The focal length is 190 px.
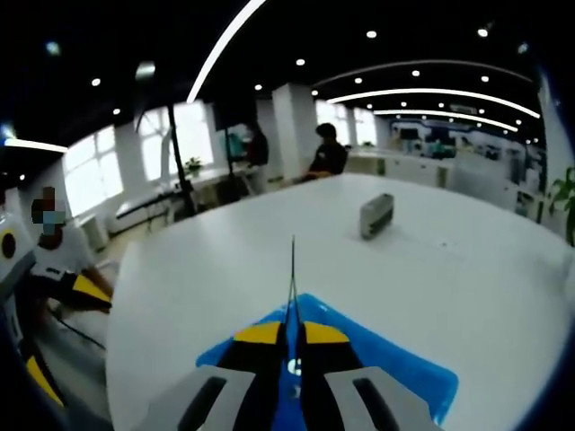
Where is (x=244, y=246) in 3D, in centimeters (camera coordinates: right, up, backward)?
(-9.6, -3.9, -39.2)

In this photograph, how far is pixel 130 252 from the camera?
1.353ft

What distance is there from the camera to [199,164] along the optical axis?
2.657 metres

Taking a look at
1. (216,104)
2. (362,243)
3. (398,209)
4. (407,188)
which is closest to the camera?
(362,243)

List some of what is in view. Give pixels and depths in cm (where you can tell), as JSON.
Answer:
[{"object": "tweezers", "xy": [292, 279]}, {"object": "blue container", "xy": [395, 368], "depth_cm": 10.2}]

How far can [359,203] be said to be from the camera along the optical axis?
562 mm

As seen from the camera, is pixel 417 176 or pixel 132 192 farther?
pixel 132 192

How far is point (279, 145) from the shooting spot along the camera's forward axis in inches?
153.65

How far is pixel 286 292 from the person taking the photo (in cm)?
25.8

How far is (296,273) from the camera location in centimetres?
29.5

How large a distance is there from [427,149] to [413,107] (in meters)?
1.531

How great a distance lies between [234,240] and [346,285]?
274 mm

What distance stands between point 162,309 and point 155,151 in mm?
4052

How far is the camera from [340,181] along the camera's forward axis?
865 millimetres

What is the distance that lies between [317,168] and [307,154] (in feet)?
6.277

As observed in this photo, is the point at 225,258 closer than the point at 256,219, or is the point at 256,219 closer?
the point at 225,258

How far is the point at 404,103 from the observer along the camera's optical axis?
3.896m

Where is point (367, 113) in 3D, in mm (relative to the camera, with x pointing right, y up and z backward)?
(2475, 3704, -5000)
